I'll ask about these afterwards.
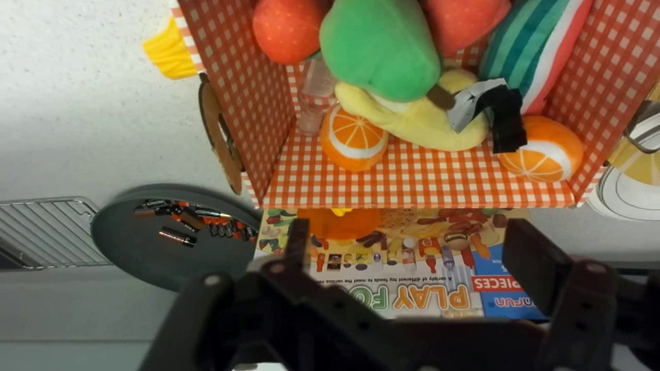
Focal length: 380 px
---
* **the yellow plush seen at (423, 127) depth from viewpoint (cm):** 28
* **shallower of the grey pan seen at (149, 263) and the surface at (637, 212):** surface at (637, 212)
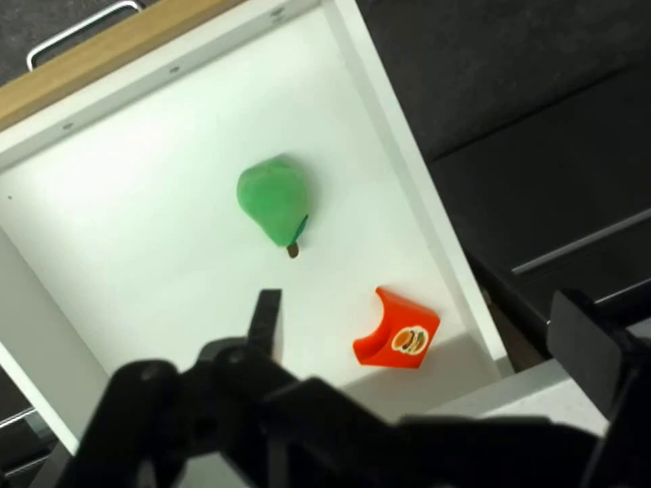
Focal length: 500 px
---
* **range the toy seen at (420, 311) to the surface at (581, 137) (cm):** 50
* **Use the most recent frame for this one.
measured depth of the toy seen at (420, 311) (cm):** 52
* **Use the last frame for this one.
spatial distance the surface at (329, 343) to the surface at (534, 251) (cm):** 25
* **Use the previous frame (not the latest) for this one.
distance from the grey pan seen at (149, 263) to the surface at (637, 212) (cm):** 62
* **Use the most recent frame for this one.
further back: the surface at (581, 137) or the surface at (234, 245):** surface at (581, 137)
